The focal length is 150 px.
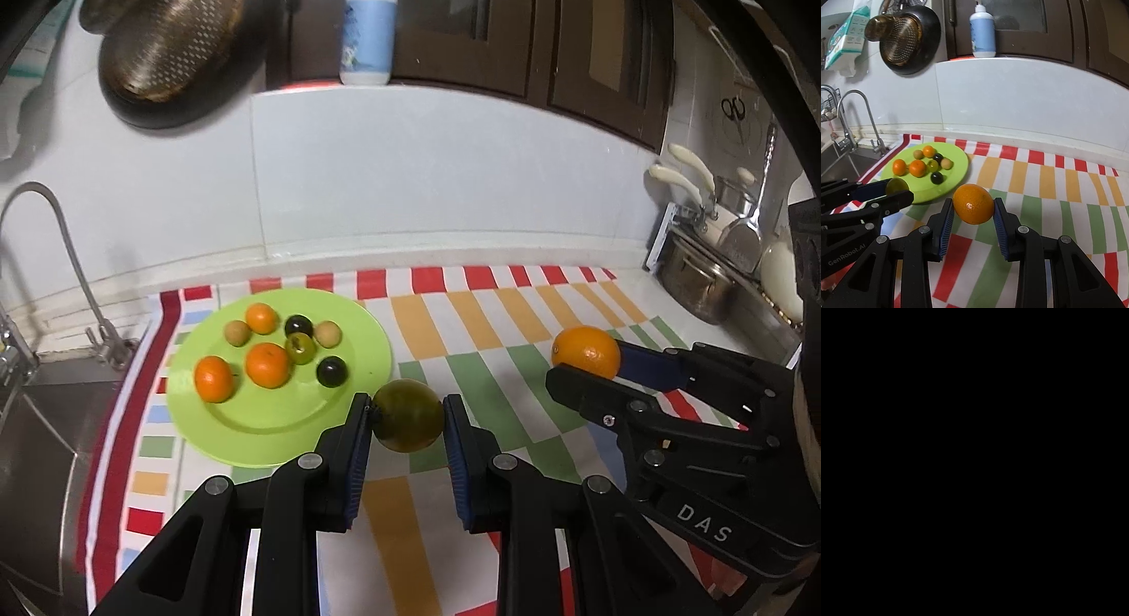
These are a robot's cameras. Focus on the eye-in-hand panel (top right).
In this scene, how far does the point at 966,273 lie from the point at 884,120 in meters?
0.58

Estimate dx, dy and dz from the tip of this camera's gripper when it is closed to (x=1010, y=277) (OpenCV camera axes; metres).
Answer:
(0.050, 0.123, 0.015)

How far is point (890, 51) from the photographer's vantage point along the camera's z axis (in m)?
0.29

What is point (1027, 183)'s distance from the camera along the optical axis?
293 mm

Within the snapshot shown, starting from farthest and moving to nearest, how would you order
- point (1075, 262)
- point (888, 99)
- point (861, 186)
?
point (888, 99) → point (861, 186) → point (1075, 262)

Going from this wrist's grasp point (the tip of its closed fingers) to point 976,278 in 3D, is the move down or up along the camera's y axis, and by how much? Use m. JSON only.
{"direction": "down", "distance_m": 0.123}

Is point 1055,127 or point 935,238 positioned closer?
point 935,238

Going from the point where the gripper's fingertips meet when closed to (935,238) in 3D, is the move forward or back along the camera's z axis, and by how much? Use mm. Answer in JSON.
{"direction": "back", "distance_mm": 57}

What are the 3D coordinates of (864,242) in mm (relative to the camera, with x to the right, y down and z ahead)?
(-69, 54, 58)

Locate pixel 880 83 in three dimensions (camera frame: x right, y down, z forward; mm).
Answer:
(-338, -262, 405)

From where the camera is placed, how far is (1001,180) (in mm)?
305

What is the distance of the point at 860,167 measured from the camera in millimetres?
403

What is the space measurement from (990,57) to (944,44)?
0.16 m

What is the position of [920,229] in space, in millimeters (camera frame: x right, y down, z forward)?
(-33, 44, 73)

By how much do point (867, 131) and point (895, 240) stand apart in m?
0.70

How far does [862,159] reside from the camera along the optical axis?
0.45 metres

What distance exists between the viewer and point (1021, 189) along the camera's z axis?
28.1 centimetres

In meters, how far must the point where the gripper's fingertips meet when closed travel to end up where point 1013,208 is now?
0.15

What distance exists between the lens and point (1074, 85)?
25.8 centimetres

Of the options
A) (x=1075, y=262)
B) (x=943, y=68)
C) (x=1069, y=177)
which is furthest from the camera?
(x=943, y=68)

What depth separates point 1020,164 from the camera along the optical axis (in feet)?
1.14

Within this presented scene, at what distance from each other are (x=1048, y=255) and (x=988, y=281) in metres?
0.14

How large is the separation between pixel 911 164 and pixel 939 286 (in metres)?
0.26

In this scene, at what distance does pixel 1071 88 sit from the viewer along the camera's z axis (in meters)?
0.27

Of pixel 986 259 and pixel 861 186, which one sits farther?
pixel 986 259

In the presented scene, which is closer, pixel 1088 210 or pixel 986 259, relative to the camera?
pixel 986 259

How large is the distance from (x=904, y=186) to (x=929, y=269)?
13.1 centimetres
